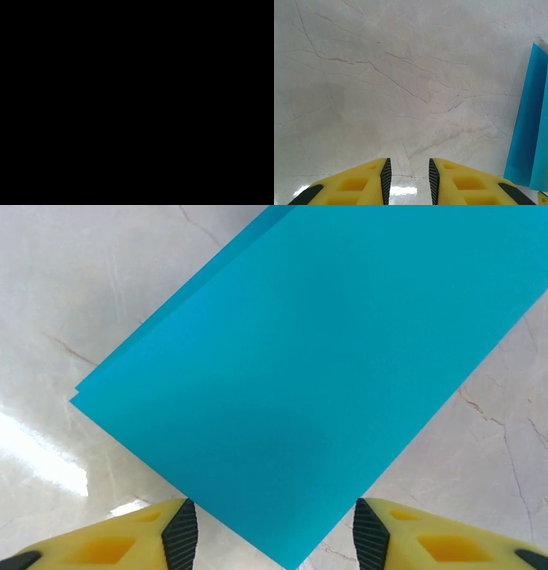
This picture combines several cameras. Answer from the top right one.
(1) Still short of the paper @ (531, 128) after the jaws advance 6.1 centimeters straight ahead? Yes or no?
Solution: yes
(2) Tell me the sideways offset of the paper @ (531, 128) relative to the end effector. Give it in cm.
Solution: right 16.6 centimeters
